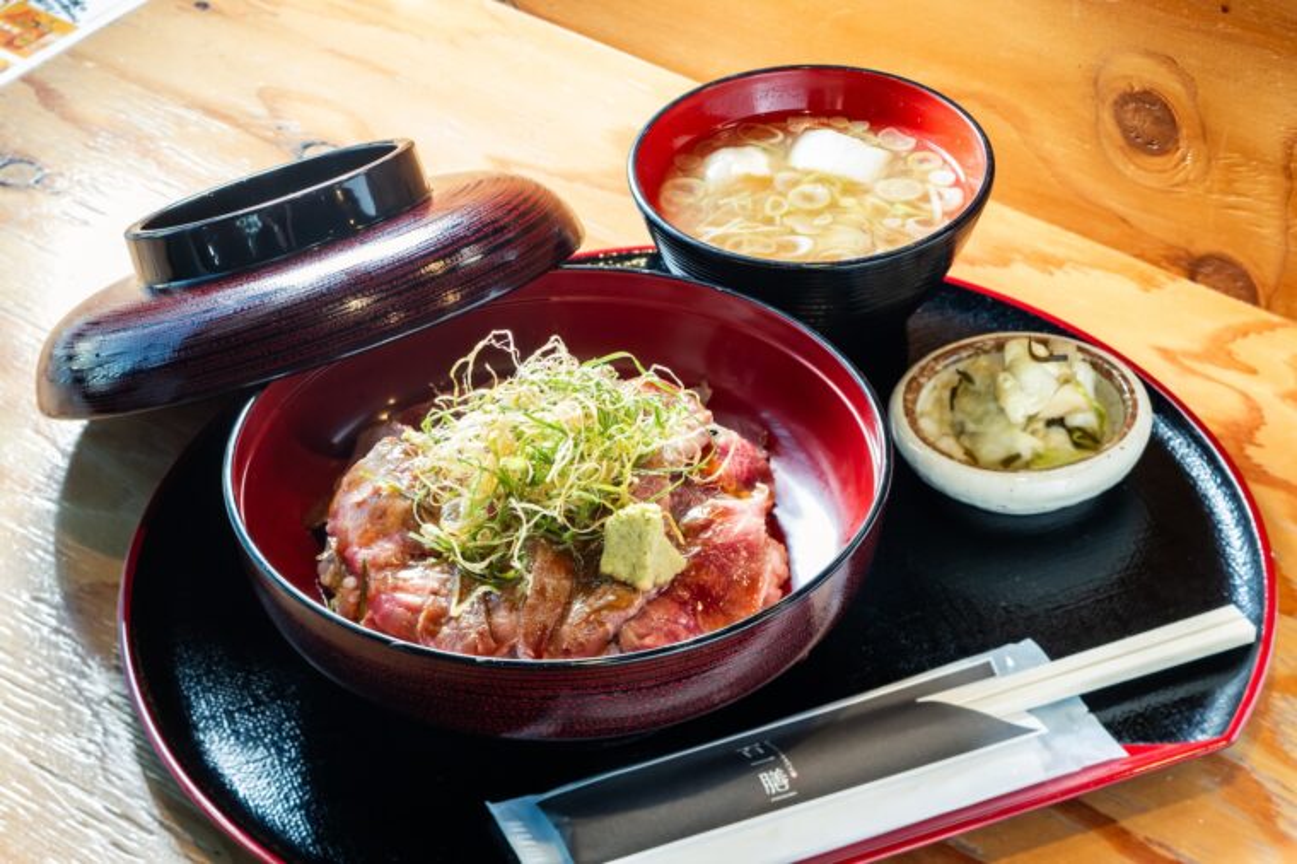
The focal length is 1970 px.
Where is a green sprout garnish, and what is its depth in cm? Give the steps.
Location: (543, 453)
Edges: (417, 504), (693, 395)
Size in the image = √((693 − 417)² + (504 − 395)²) = 297 px
Physical size ≈ 7.5 cm
Distance from the camera = focal length × physical size ÷ size in the image = 1970 × 7.5 ÷ 297 = 49.7 cm
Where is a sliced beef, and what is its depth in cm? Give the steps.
Location: (555, 576)
Edges: (323, 576), (780, 548)
Size in the image = √((780 − 323)² + (576 − 548)²) = 458 px
Physical size ≈ 11.1 cm
Distance from the camera = focal length × physical size ÷ size in the image = 1970 × 11.1 ÷ 458 = 47.7 cm
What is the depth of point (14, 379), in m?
0.594
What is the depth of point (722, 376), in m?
0.554
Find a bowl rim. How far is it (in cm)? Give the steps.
Location: (599, 659)
Edges: (261, 572), (891, 480)
Size in the image = √((891 − 261)² + (572 − 480)²) = 637 px
Physical size ≈ 14.9 cm
Distance from the camera = focal length × physical size ÷ size in the image = 1970 × 14.9 ÷ 637 = 46.1 cm
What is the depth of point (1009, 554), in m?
0.516
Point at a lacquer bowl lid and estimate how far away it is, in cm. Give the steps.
Location: (297, 279)
Edges: (41, 361), (553, 197)
Size in the image = √((553 − 41)² + (361 − 197)²) = 538 px
Physical size ≈ 13.4 cm
Distance from the camera = focal length × physical size ÷ size in the image = 1970 × 13.4 ÷ 538 = 49.1 cm
